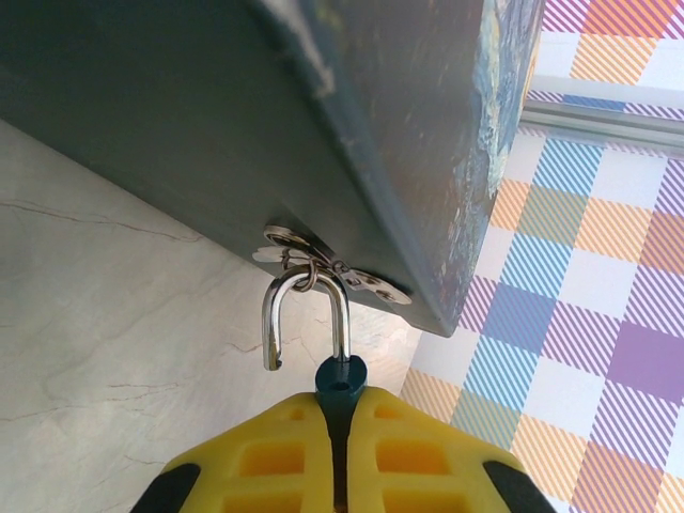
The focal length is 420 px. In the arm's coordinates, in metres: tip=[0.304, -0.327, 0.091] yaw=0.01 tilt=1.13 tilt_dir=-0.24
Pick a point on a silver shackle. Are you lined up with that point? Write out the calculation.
Silver shackle: at (300, 273)
Going straight down, the gripper lands at: (113, 316)
Offset right in the image ≈ 0.017 m
Offset up in the image ≈ 0.022 m
Image right, in the arm's axes = (cos(yaw), sin(yaw)) = (cos(0.01), sin(0.01)) = (1.000, 0.010)
Image up, in the arm's axes = (-sin(yaw), cos(yaw)) = (-0.010, 1.000)
Move = offset right · image right + offset up · image up = 0.017 · (1.000, 0.010) + 0.022 · (-0.010, 1.000) = (0.017, 0.022) m
New position = tip + move = (0.304, -0.327) + (0.017, 0.022) = (0.321, -0.305) m
Distance to move = √(0.017² + 0.022²) = 0.028 m
Lined up (within 0.02 m)? 0.028 ≥ 0.02, so no
